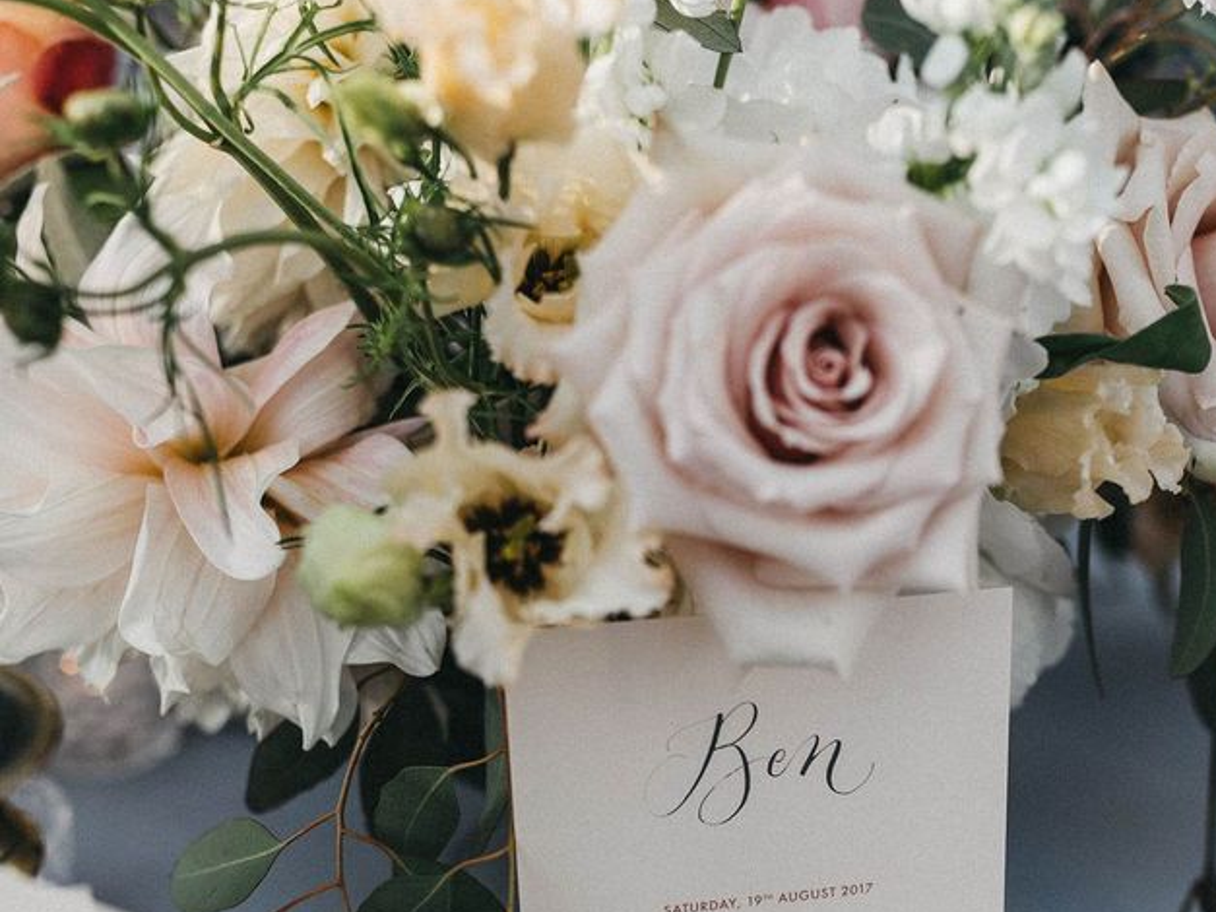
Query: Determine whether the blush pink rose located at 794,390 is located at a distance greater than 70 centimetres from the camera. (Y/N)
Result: N.
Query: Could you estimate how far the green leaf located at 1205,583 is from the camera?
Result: 55.4 centimetres.
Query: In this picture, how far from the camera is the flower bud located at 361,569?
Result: 40.7 centimetres.
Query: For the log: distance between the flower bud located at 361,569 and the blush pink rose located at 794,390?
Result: 8.5 centimetres.
